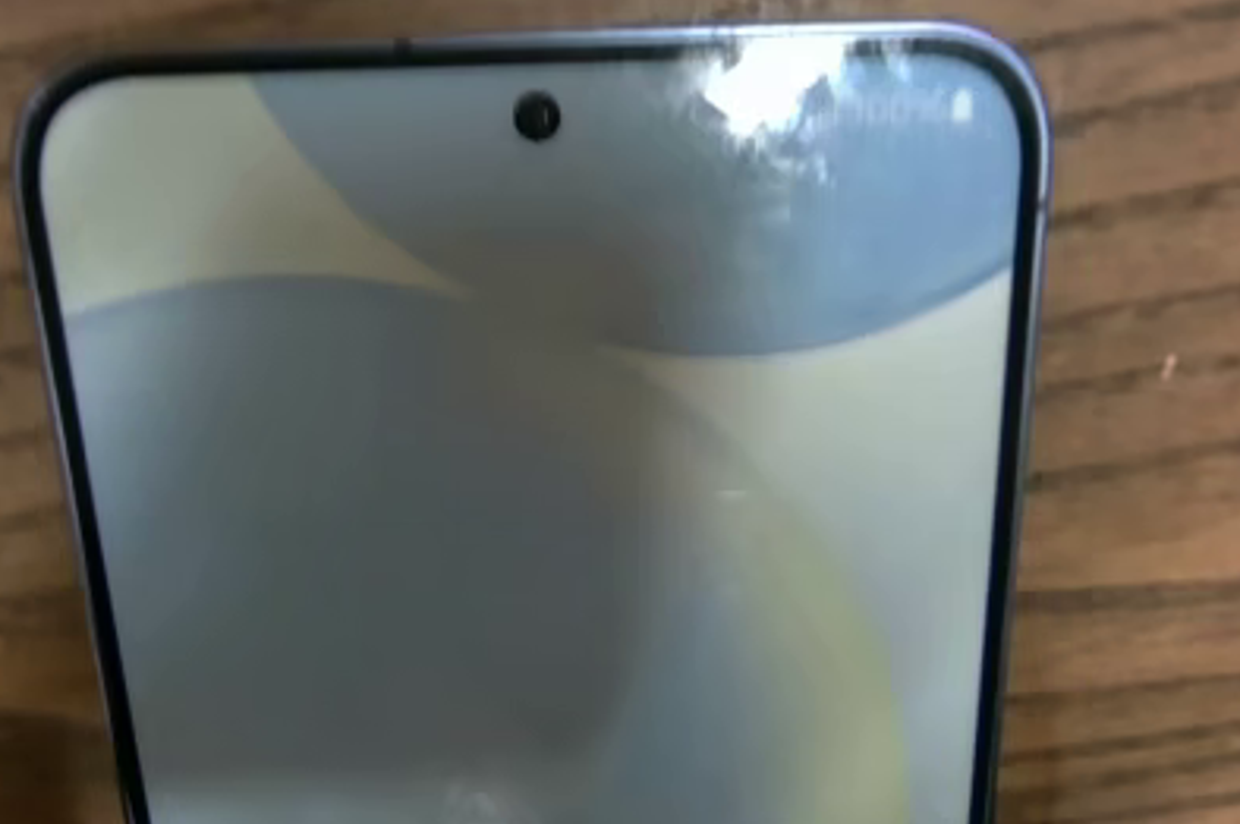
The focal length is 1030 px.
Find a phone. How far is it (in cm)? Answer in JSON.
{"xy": [542, 316], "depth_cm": 7.6}
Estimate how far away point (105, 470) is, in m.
0.078
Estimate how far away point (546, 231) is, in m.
0.074
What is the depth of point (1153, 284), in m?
0.088
